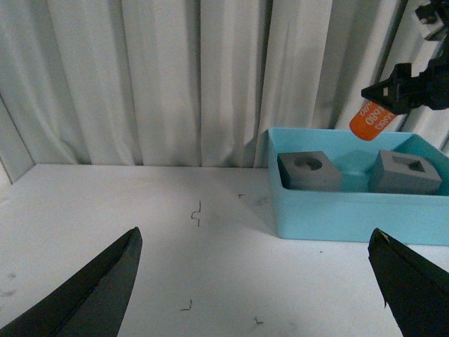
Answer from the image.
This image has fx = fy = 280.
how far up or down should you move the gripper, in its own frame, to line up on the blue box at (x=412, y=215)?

Down by 19.5 centimeters.

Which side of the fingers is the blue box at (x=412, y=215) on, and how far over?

Right by 27.3 centimeters.

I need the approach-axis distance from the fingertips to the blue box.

25.0 centimeters.

